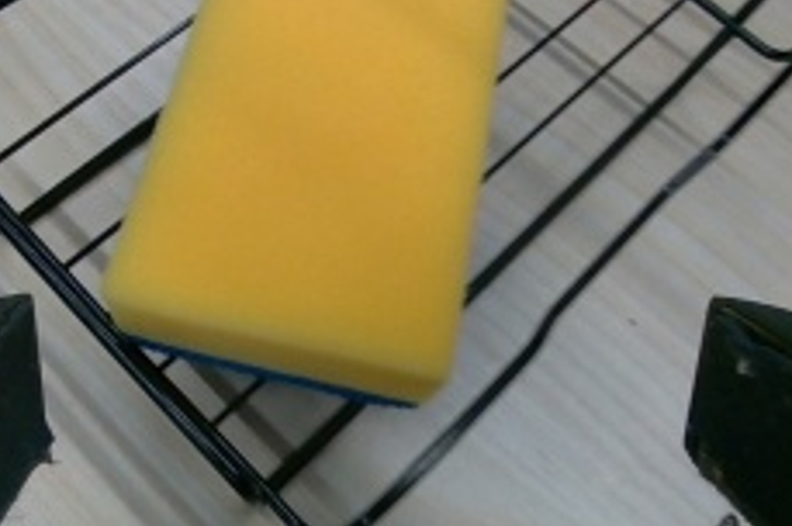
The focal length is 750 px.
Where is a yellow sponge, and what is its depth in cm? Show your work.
Position in the image: (295, 237)
Edge pixels: (165, 114), (479, 181)
Apparent span = sqrt((479 - 165)^2 + (181 - 114)^2) = 321 px
Actual span ≈ 6.7 cm
Distance = focal length * actual span / apparent span = 750 * 6.7 / 321 = 15.7 cm
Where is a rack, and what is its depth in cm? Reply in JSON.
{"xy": [634, 64], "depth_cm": 25.7}
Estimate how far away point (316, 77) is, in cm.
16.3
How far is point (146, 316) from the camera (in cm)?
14.6
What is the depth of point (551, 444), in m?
0.204
